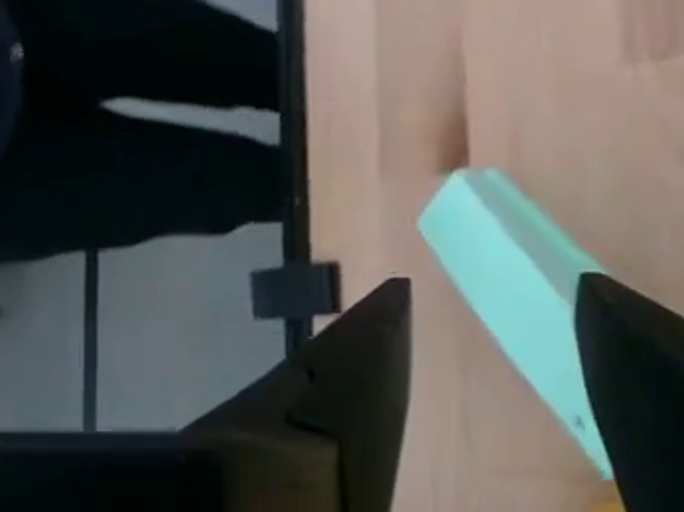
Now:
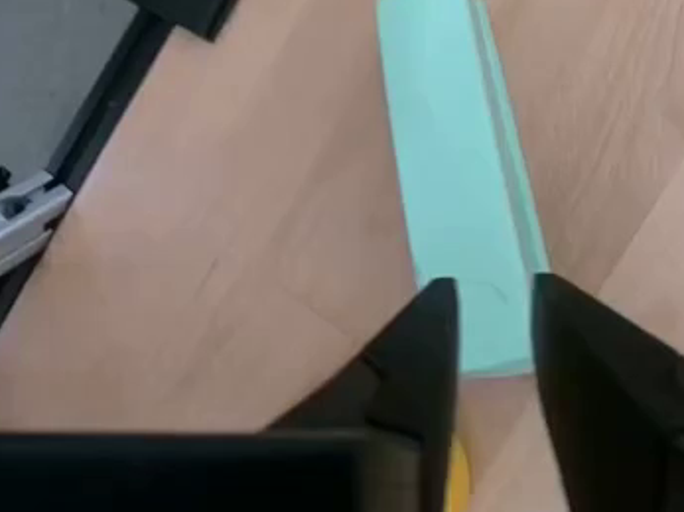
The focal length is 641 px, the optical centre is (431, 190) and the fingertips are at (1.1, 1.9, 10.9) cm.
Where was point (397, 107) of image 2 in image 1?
[474, 299]
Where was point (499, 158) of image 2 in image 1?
[554, 287]
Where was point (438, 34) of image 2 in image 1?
[468, 222]
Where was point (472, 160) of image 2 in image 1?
[540, 301]
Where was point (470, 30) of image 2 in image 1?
[483, 207]
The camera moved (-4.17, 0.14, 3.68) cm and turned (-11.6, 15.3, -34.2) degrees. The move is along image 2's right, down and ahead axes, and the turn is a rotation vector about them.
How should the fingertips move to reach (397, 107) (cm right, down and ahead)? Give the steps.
In image 1: (474, 299)
Lens distortion: small
With the camera's turn undone = (474, 299) rotated by (11.6, -15.3, 34.2) degrees = (279, 131)
Parallax in x = 279 - 397 = -118 px
Pixels from centre = 279 - 431 = -152 px
Depth = (focal length · move right - pixels from centre · move ahead) / parallax = (641 · (-4.17) - (-152) · 3.68) / (-118) = (-2672.97 - (-559.36)) / (-118) = -2113.61 / (-118) = 17.9 cm
Right of the camera = (x - centre x) · depth / focal length = (397 - 431) · 17.9 / 641 = -0.9 cm
Down from the camera = (y - centre y) · depth / focal length = (107 - 190) · 17.9 / 641 = -2.3 cm
From the fingertips = (right, down, depth) - fingertips = (-0.9, -2.3, 17.9) - (1.1, 1.9, 10.9) = (-2.0, -4.2, 7.0) cm
Would closing now pinch that exact spot? no
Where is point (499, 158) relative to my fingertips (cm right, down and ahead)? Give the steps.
In image 1: (554, 287)
Lens distortion: small
With the camera's turn undone = (554, 287) rotated by (11.6, -15.3, 34.2) degrees = (353, 165)
Parallax in x = 353 - 499 = -146 px
Pixels from centre = 353 - 431 = -78 px
Depth = (focal length · move right - pixels from centre · move ahead) / parallax = (641 · (-4.17) - (-78) · 3.68) / (-146) = (-2672.97 - (-287.04)) / (-146) = -2385.93 / (-146) = 16.3 cm
Right of the camera = (x - centre x) · depth / focal length = (499 - 431) · 16.3 / 641 = 1.7 cm
Down from the camera = (y - centre y) · depth / focal length = (158 - 190) · 16.3 / 641 = -0.8 cm
From the fingertips = (right, down, depth) - fingertips = (1.7, -0.8, 16.3) - (1.1, 1.9, 10.9) = (0.6, -2.7, 5.4) cm
Would closing now pinch that exact spot? no
